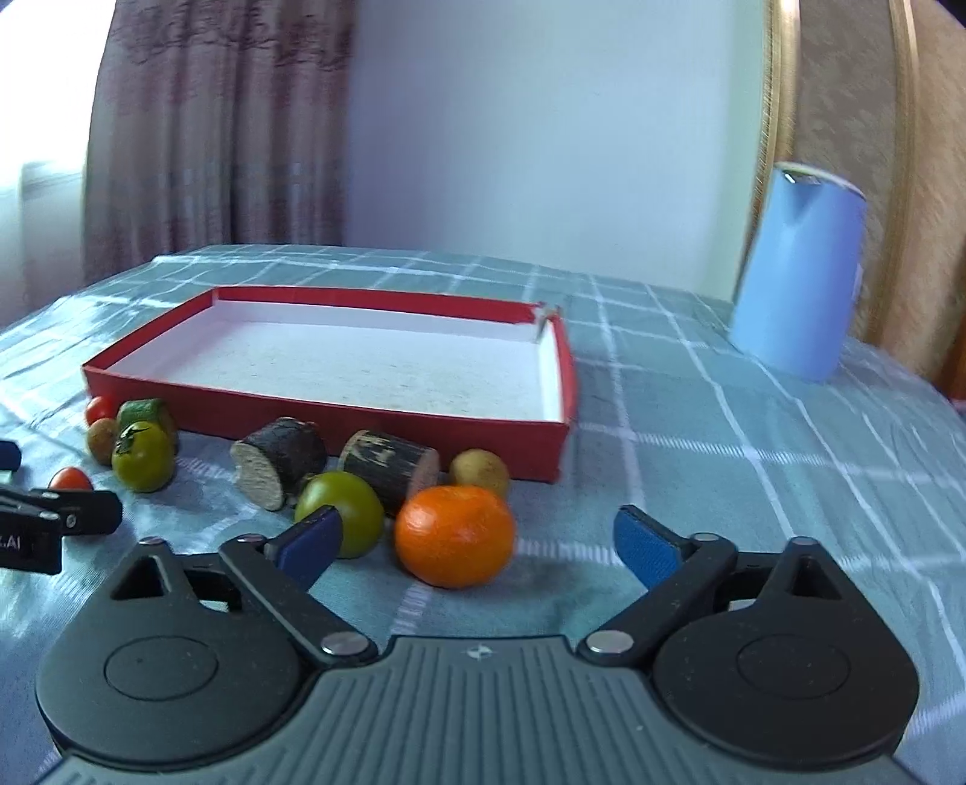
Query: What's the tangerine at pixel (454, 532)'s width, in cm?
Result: 4.3
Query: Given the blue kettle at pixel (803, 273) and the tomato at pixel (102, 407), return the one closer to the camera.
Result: tomato
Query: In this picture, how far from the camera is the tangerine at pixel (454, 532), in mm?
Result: 149
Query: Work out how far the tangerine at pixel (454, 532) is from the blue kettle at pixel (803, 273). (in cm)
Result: 45.1
